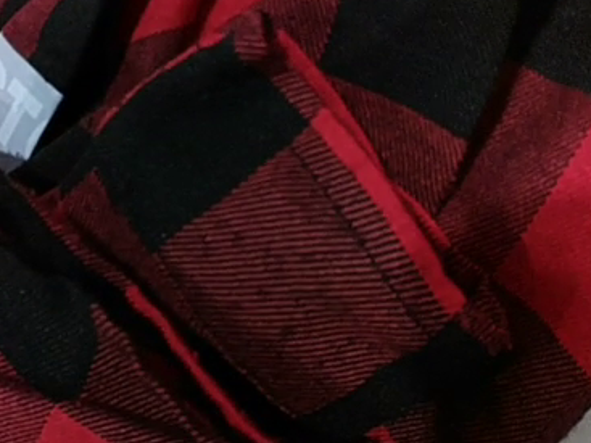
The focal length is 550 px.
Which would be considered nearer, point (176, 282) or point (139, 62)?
point (176, 282)

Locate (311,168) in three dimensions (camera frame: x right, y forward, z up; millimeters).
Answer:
(3, 86, 8)

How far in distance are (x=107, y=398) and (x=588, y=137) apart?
0.303ft

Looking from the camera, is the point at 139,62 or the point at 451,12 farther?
the point at 139,62

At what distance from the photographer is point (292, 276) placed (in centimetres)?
8.5

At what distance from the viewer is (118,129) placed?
96mm

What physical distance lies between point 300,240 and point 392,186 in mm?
17

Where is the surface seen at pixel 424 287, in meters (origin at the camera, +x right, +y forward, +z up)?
(0.019, 0.079, -0.010)

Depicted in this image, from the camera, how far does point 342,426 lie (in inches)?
3.51

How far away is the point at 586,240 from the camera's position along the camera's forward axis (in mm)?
81

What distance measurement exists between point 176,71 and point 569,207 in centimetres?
7.1

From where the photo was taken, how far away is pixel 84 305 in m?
0.089

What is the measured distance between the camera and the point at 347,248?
8.3 centimetres

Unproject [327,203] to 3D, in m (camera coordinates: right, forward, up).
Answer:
(0.005, 0.085, 0.003)

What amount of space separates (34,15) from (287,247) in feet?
0.296

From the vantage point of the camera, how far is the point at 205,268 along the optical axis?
0.293ft

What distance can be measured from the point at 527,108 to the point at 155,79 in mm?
67

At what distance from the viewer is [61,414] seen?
8.8cm

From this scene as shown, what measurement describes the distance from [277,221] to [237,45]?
30 millimetres

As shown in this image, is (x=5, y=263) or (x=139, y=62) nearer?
(x=5, y=263)

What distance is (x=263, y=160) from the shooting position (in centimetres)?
8.8
